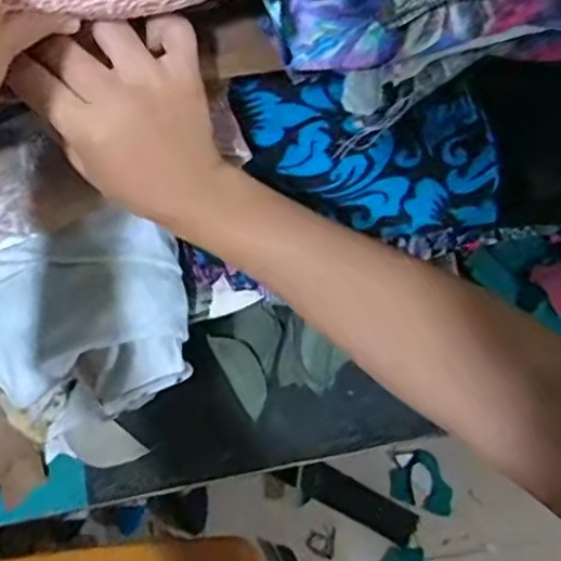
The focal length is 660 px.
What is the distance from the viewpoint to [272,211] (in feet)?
1.13

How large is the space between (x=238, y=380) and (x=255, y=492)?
63.2 centimetres

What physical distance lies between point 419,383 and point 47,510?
53.9cm

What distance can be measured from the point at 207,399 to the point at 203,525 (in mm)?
640

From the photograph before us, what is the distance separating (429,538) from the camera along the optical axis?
1.32 meters

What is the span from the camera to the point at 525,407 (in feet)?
1.03

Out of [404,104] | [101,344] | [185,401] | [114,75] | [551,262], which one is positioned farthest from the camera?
[551,262]

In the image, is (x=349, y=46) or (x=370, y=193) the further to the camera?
(x=370, y=193)

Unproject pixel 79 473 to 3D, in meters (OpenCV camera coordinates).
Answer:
(-0.221, 0.212, 0.726)

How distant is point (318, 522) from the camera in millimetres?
1325

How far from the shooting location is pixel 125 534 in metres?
1.30

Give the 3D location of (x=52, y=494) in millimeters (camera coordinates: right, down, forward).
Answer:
(-248, 233, 719)

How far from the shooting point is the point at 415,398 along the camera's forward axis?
1.098 feet

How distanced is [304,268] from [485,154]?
8.34 inches

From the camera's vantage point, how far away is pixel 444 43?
12.90 inches

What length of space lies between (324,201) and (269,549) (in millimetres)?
1005

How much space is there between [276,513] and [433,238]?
3.114ft

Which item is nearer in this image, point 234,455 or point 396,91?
point 396,91

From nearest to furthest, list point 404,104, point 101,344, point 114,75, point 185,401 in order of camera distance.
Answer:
point 114,75 < point 404,104 < point 101,344 < point 185,401

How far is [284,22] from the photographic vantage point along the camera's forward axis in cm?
32.3

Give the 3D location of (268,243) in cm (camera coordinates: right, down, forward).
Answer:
(-0.6, -1.9, 33.6)

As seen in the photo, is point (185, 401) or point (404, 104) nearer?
point (404, 104)

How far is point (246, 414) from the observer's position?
761mm
